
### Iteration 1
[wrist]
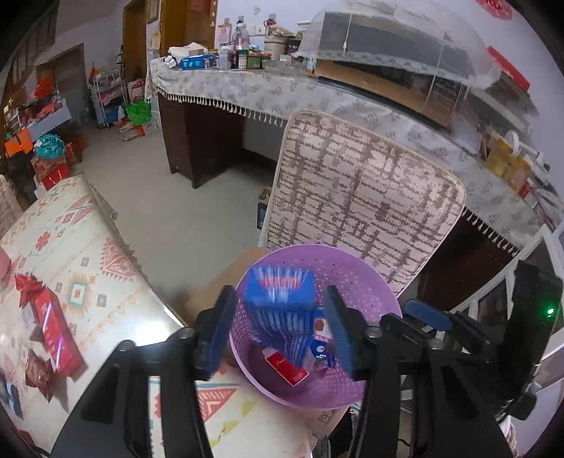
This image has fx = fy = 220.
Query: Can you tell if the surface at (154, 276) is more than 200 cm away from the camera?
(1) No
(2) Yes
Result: (1)
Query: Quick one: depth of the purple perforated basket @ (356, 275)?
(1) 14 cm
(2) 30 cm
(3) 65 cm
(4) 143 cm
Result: (2)

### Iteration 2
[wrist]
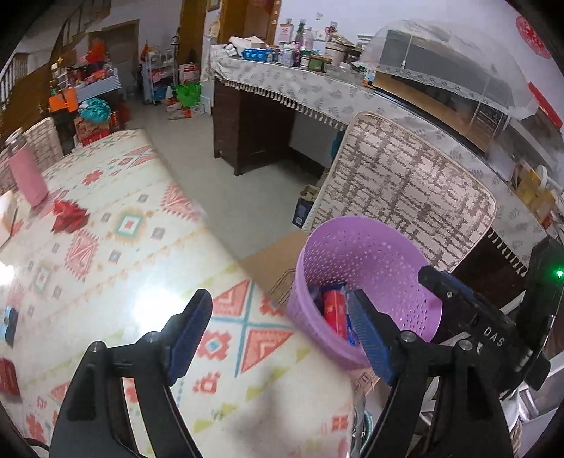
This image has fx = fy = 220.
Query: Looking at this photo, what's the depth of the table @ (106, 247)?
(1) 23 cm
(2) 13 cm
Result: (1)
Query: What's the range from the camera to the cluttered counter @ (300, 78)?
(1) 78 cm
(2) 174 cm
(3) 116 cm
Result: (1)
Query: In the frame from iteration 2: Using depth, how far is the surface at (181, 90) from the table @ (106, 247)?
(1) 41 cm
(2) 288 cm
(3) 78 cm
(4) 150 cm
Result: (2)
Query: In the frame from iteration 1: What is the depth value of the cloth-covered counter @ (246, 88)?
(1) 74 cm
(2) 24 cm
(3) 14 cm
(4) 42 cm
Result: (1)
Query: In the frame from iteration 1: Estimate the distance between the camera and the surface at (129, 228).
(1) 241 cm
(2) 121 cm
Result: (2)
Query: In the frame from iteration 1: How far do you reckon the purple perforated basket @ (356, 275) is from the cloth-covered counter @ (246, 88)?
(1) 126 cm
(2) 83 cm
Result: (2)
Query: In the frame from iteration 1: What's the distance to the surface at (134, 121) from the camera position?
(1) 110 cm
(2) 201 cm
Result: (2)
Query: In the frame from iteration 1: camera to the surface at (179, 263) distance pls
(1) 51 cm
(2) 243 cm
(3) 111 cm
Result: (3)
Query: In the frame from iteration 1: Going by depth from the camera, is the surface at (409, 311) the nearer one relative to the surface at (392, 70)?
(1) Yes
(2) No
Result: (1)
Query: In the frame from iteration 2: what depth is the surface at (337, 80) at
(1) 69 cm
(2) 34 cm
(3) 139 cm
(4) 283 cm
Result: (1)
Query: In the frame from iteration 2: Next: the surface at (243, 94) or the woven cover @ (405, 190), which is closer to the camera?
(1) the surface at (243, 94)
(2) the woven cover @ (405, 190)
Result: (2)
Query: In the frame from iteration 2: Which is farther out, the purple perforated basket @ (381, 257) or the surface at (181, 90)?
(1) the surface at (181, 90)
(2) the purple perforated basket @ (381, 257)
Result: (1)
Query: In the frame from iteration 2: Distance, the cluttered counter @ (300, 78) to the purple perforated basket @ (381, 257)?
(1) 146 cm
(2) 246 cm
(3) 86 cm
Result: (3)
